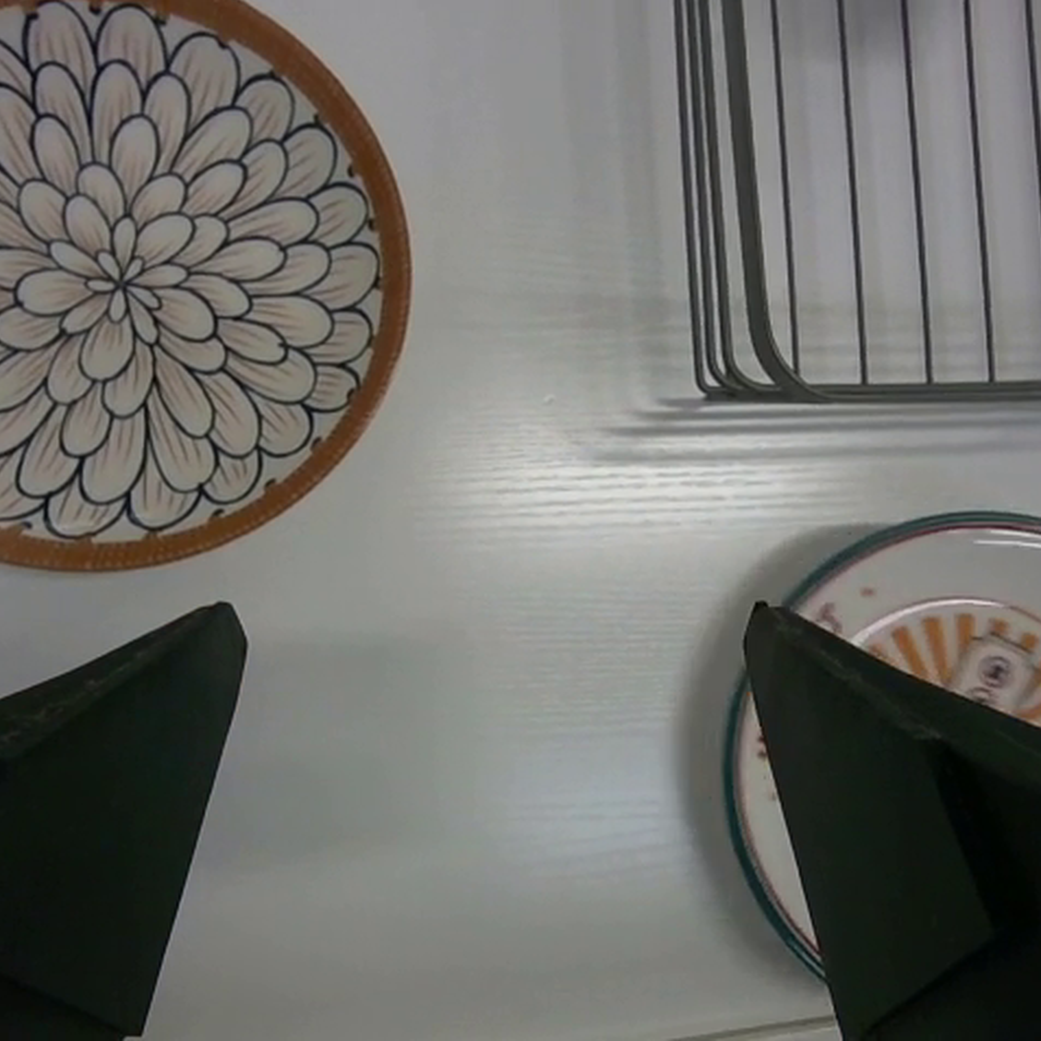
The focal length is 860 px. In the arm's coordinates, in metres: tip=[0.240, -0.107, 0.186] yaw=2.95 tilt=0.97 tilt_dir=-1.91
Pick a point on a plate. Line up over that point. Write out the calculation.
Plate: pixel (1022, 614)
Spot straight below the gripper: (406, 604)
Gap right in the picture ≈ 0.268 m
Gap up in the picture ≈ -0.008 m
Picture right, in the arm's axes = (cos(yaw), sin(yaw)) = (cos(2.95), sin(2.95)) = (-0.982, 0.190)
Picture up, in the arm's axes = (-sin(yaw), cos(yaw)) = (-0.190, -0.982)
Move = gap right × picture right + gap up × picture up = 0.268 × (-0.982, 0.190) + (-0.008) × (-0.190, -0.982) = (-0.262, 0.059) m
Goal = tip + move = (0.240, -0.107) + (-0.262, 0.059) = (-0.022, -0.048) m
Length of the move = √((-0.262)² + 0.059²) = 0.269 m
Lined up to begin with (within 0.02 m)? 0.269 ≥ 0.02, so no
